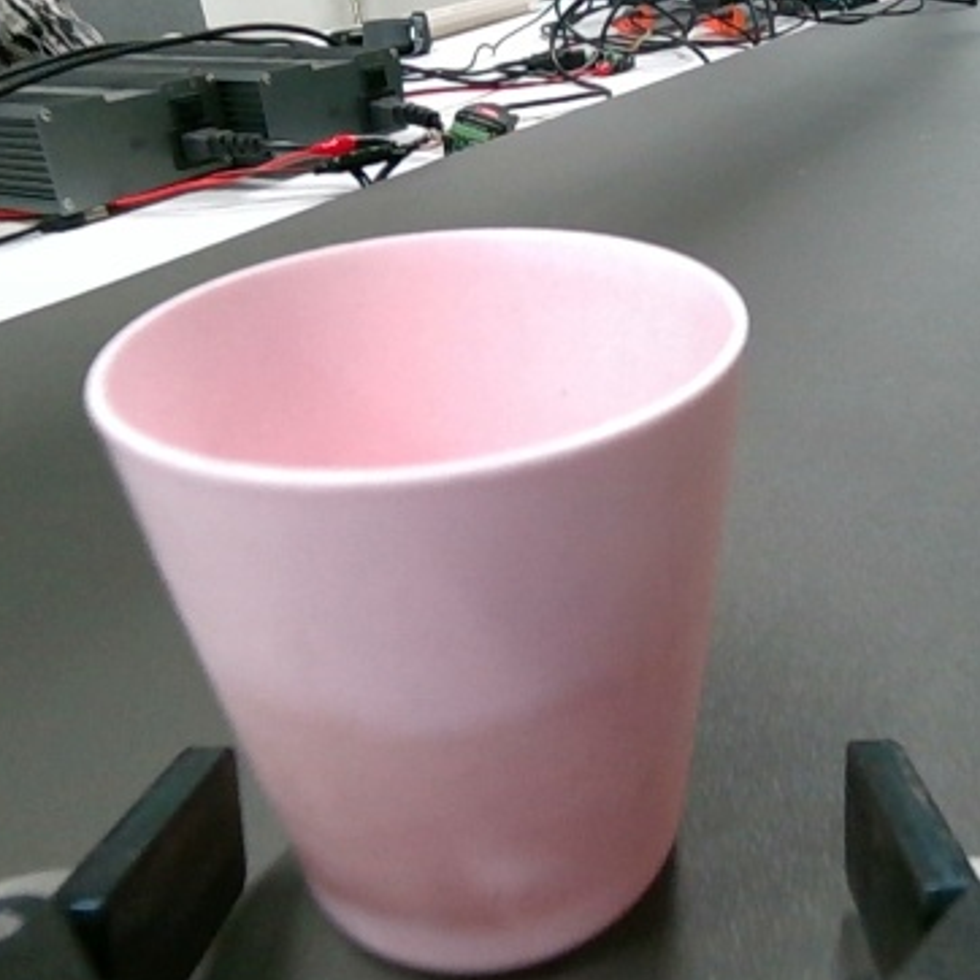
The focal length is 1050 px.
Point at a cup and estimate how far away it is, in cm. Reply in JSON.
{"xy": [472, 615], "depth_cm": 10.2}
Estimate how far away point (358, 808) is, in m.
0.121
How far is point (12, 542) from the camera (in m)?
0.243
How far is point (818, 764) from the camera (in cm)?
16.9
